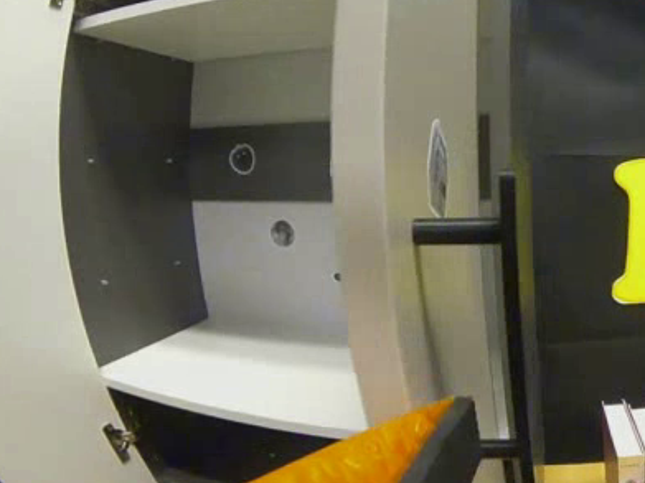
What distance is pixel x=370, y=208 from the camera at? No need to be exact.
Answer: 6 inches
Is pixel x=310, y=155 or pixel x=360, y=290 the nearer one?
Answer: Pixel x=360, y=290
In this image, is pixel x=404, y=424 over 10 inches away from the camera?
Answer: Nope
Please verify whether the lens is less than 20 inches from pixel x=589, y=337.
Answer: Nope
Depth reading at pixel x=149, y=226? No need to be exact.
Answer: 29 inches
